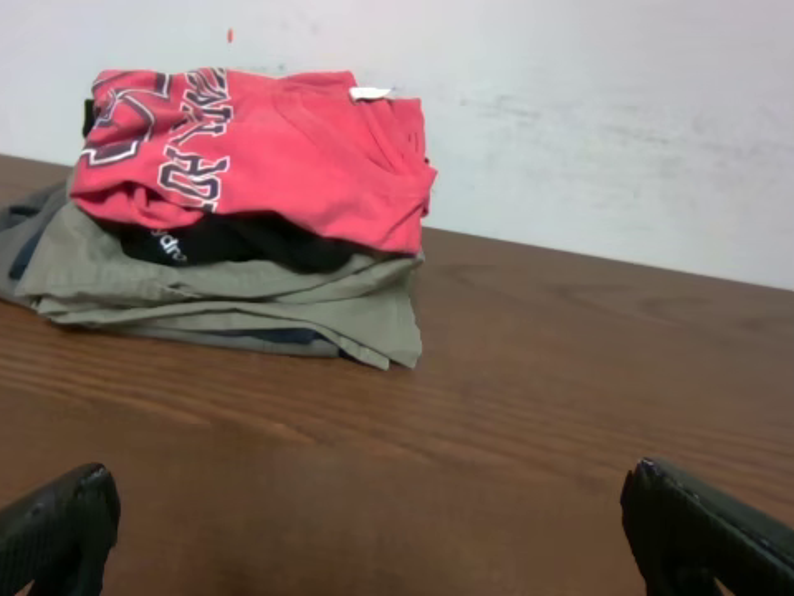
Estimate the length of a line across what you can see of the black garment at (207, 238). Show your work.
Actual size: about 17.1 cm
Edges: (109, 233), (363, 246)
Apparent size = sqrt((363 - 109)^2 + (246 - 233)^2) = 254 px
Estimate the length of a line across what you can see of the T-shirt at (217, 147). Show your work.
Actual size: about 23.1 cm
Edges: (88, 135), (430, 168)
Apparent size = sqrt((430 - 88)^2 + (168 - 135)^2) = 344 px
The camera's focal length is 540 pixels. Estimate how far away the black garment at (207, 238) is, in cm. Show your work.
Distance from the camera = focal length * actual size / apparent size = 540 * 17.1 / 254 = 36.4 cm
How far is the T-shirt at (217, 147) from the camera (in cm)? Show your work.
Distance from the camera = focal length * actual size / apparent size = 540 * 23.1 / 344 = 36.3 cm
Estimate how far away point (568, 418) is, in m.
0.380
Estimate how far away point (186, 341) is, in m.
0.384
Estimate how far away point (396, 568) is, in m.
0.264
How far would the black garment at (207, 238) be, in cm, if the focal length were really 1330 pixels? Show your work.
Distance from the camera = focal length * actual size / apparent size = 1330 * 17.1 / 254 = 89.5 cm
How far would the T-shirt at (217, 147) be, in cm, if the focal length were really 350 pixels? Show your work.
Distance from the camera = focal length * actual size / apparent size = 350 * 23.1 / 344 = 23.5 cm
